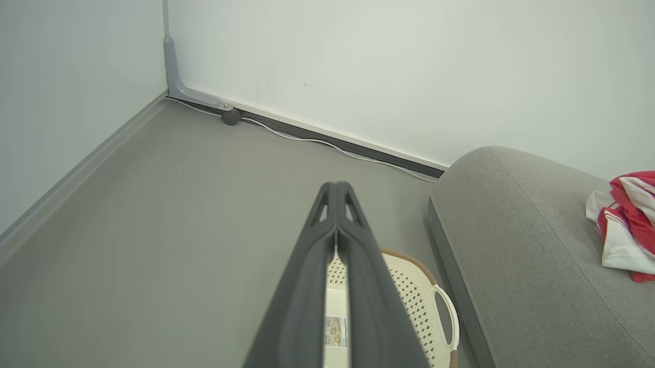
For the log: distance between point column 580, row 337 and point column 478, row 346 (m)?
0.200
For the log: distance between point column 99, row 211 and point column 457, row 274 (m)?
0.824
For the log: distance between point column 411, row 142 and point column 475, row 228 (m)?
0.438
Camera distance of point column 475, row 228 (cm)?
55.9
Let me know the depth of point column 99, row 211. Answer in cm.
51.5
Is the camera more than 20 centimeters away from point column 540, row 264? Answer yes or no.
yes
